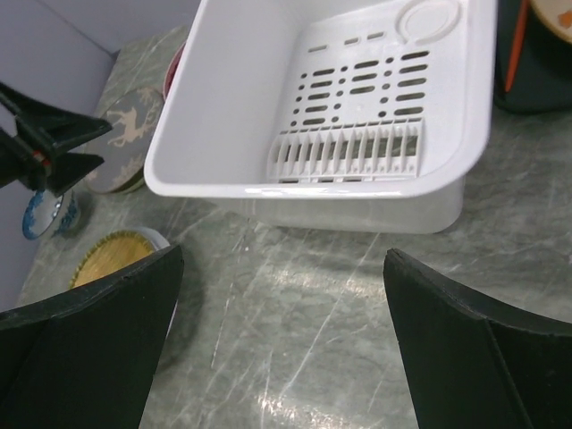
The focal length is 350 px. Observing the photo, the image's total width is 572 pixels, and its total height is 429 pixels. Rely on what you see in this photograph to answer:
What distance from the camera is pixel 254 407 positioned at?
37.2 centimetres

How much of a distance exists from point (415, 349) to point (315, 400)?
0.901 ft

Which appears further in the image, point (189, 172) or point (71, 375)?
point (189, 172)

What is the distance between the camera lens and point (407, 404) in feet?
1.005

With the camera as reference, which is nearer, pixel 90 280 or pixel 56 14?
pixel 90 280

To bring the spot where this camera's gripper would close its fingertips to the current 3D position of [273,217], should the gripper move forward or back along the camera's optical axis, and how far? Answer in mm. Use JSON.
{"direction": "forward", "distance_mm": 211}

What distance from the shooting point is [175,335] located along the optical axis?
0.456 m

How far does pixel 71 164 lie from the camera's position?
1.573 feet

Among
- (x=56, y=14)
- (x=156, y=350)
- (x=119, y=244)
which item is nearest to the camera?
(x=156, y=350)

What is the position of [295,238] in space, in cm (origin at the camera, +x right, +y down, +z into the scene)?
(0.3, 3.0, 42.0)

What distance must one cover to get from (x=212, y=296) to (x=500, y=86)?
1.337ft

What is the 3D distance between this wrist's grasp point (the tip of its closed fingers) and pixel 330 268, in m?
0.244

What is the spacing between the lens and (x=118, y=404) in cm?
9.8

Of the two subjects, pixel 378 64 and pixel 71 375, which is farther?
pixel 378 64

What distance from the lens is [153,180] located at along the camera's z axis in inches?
12.13

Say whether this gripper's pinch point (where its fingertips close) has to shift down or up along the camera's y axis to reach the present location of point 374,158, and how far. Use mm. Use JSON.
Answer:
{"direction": "up", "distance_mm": 76}

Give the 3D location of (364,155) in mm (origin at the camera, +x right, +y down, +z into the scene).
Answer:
(78, -62, 386)

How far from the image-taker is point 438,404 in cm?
9.2

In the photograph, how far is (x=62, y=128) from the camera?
1.300 ft

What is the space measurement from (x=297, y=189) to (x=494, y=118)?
25.1 centimetres

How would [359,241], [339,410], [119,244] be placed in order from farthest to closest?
1. [119,244]
2. [359,241]
3. [339,410]

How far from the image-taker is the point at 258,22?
43.8 centimetres

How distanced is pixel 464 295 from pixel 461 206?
0.833ft

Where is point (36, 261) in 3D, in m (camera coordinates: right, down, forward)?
(-0.506, 0.096, 0.685)

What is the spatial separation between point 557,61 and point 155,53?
707 mm

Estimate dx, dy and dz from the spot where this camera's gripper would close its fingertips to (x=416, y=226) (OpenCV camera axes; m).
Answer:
(0.114, -0.006, 0.161)

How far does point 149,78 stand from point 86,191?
0.858 ft
